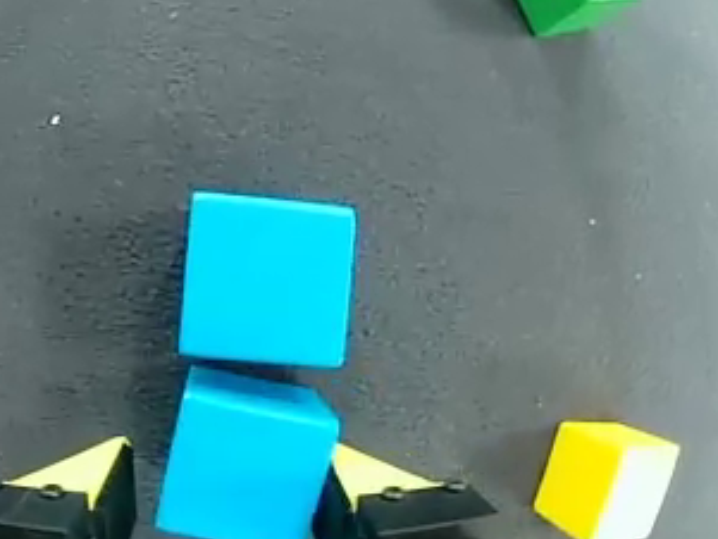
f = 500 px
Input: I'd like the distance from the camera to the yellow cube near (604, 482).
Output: 11.7 cm
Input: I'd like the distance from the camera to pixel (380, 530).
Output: 7.2 cm
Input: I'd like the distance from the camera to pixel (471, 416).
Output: 13.3 cm
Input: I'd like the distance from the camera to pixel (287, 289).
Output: 8.8 cm
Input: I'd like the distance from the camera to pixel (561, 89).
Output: 14.5 cm
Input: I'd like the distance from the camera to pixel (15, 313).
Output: 9.9 cm
